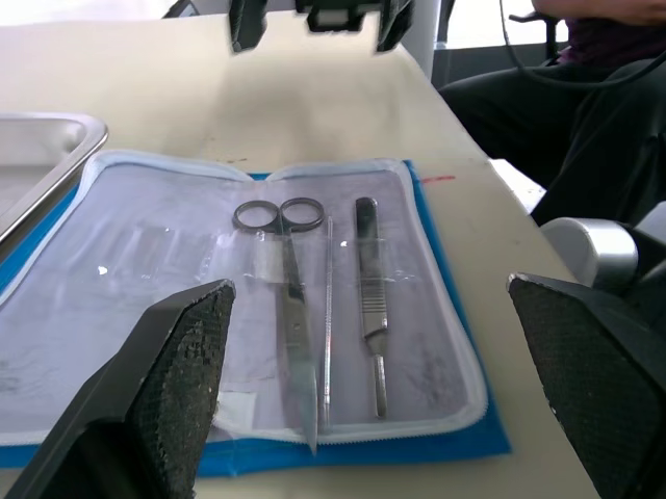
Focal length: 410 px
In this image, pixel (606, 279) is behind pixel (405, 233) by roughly 12.6 cm.
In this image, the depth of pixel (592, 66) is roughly 85.7 cm.
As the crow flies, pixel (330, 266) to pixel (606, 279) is 25.0 cm.
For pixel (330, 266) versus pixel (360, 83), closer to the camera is pixel (330, 266).
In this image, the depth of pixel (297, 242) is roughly 18.4 cm.
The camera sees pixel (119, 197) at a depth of 20.8 cm.
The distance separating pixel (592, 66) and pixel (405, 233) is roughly 92.9 cm.
